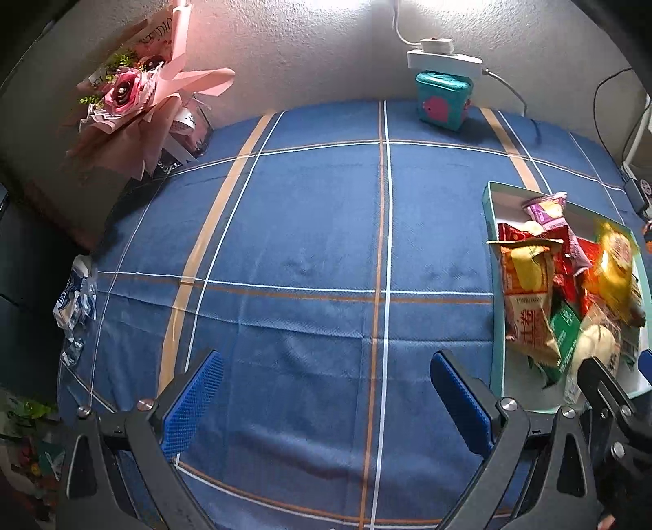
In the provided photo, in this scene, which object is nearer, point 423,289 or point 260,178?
point 423,289

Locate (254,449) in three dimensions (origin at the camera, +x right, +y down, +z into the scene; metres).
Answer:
(-0.062, 0.151, 0.179)

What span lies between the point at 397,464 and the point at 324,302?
15.8 cm

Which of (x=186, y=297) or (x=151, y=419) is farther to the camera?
(x=186, y=297)

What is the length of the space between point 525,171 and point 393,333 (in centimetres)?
30.5

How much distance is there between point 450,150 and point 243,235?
0.987 ft

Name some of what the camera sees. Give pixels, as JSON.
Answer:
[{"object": "crumpled blue-white wrapper", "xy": [75, 301]}, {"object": "white power strip", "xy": [444, 61]}]

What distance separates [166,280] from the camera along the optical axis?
28.5cm

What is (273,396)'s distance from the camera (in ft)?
0.65

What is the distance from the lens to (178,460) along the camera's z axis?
0.18 metres

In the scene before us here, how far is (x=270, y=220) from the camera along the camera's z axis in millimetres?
286

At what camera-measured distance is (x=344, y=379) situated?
0.19 m

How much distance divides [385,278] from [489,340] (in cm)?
11.4

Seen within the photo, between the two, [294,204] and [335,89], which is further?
[335,89]

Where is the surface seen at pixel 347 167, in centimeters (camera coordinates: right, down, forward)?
(3.0, -14.4, 29.9)

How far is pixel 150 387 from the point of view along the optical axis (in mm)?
223

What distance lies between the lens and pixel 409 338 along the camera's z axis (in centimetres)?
19.8

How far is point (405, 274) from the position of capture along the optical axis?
0.732 ft
